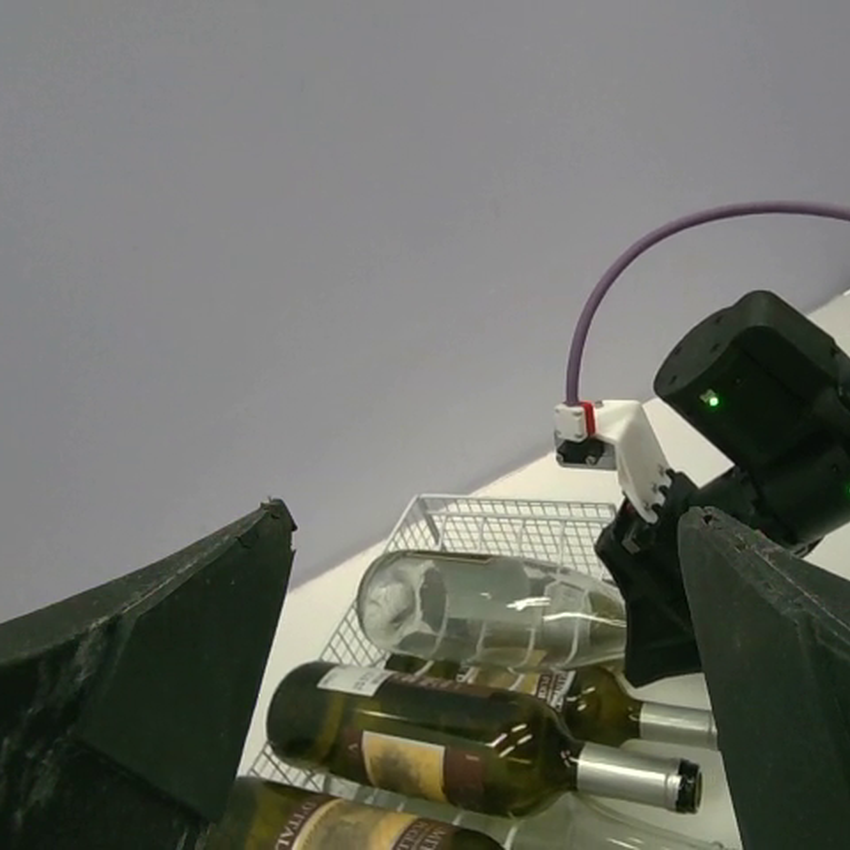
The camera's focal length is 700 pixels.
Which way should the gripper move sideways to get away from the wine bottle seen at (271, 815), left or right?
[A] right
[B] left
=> [A]
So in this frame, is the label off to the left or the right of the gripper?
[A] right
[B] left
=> [B]
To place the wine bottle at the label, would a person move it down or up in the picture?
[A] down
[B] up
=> [B]
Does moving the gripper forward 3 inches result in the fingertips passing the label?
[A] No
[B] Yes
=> [A]
